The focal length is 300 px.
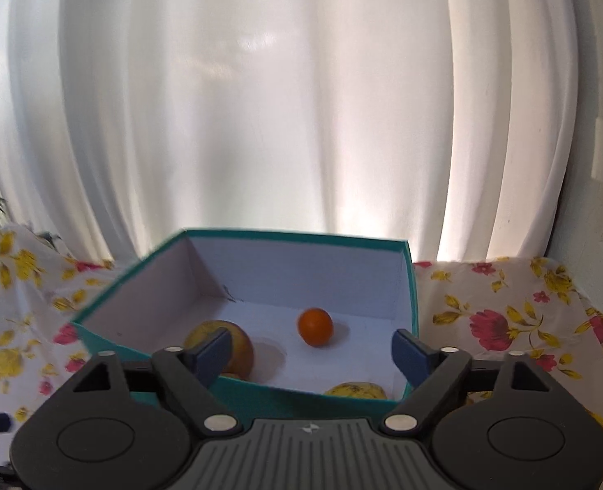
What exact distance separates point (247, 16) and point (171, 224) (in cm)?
34.3

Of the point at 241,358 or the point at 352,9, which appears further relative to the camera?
the point at 352,9

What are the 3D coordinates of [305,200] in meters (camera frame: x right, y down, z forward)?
(0.005, -0.066, 0.448)

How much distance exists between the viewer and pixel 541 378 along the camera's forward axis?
0.060 m

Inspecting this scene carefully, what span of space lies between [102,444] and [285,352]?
0.297 metres

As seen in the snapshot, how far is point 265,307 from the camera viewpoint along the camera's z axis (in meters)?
0.402

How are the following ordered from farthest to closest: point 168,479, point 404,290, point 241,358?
point 404,290, point 241,358, point 168,479

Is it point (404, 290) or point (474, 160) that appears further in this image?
point (474, 160)

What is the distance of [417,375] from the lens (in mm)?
97

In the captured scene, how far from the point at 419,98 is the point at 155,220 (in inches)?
17.43

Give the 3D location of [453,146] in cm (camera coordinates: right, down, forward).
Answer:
(20.9, -13.9, 37.2)

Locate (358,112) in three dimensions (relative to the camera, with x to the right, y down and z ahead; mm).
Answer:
(74, -176, 375)

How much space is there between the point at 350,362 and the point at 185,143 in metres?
0.369

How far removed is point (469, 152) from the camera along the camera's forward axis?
0.371 m

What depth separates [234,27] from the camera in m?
0.327

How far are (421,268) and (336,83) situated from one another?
0.302 metres

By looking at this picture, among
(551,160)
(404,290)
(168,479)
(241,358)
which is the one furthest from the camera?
(551,160)

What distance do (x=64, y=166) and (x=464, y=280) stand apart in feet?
2.484

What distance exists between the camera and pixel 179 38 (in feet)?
1.085

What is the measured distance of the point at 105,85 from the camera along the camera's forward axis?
35.7 centimetres

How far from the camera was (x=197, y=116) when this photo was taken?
393 mm

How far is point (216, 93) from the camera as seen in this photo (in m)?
0.377

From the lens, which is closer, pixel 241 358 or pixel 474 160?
pixel 241 358
